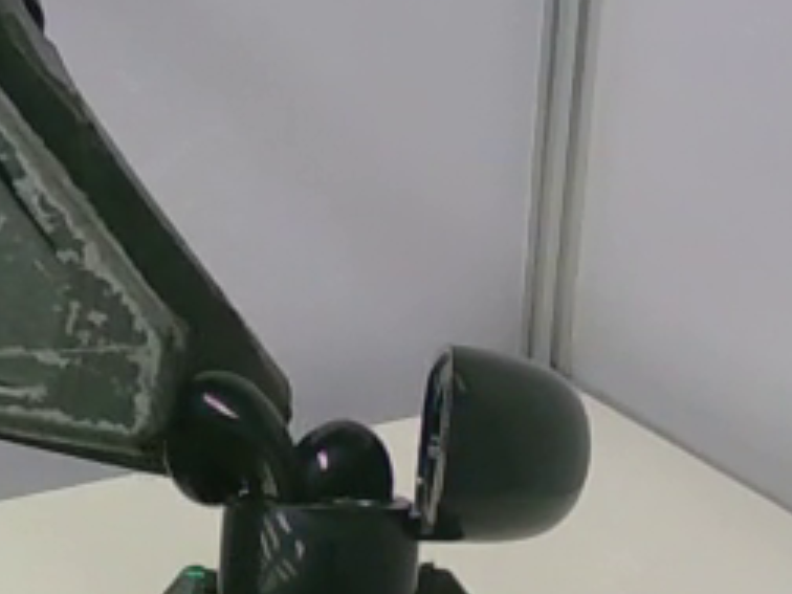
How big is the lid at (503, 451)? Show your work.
Physical size ≈ 1.8 cm
Edges: (495, 542), (512, 360)
Size in pixels = √((512 - 495)² + (542 - 360)²) = 183 px
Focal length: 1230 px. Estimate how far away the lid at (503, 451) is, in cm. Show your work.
Depth = focal length · physical size / size in pixels = 1230 · 1.8 / 183 = 12.1 cm
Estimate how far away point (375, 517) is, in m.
0.121
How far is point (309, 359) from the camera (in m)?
0.909
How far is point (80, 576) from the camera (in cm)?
67.3
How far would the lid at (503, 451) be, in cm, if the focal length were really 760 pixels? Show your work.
Depth = focal length · physical size / size in pixels = 760 · 1.8 / 183 = 7.5 cm
